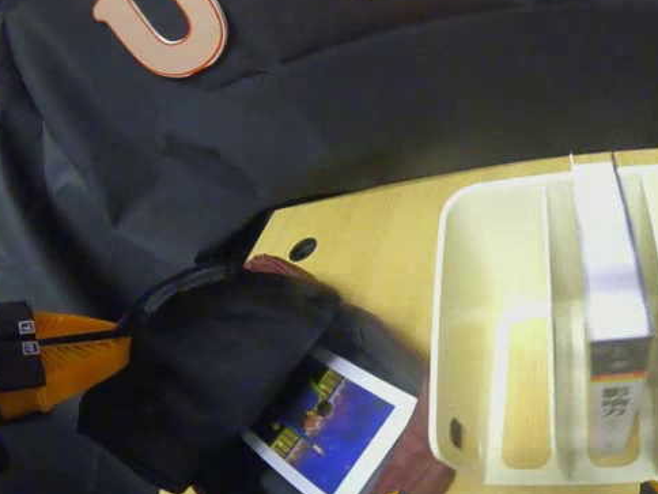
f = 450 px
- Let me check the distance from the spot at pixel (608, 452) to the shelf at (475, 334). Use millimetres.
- 171 mm
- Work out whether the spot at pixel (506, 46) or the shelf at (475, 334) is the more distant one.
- the spot at pixel (506, 46)
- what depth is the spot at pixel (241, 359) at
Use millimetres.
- 370 mm
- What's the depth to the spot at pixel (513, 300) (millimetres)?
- 413 mm
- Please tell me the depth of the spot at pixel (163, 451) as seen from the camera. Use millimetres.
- 337 mm
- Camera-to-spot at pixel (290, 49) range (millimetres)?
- 518 mm
